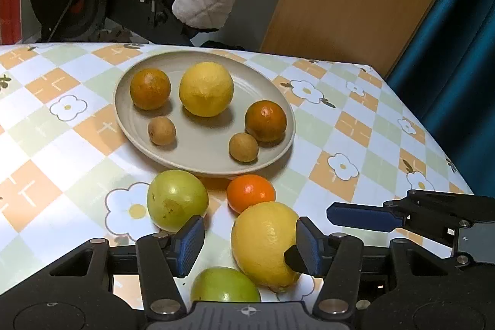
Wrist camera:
A grasp on the big yellow lemon at column 206, row 86 requires a jaw opening of about five centimetres.
The distance of the green apple at column 178, row 197 from the small orange at column 248, row 190 is about six centimetres.
The small orange at column 248, row 190 appears at a camera distance of twenty-three centimetres.
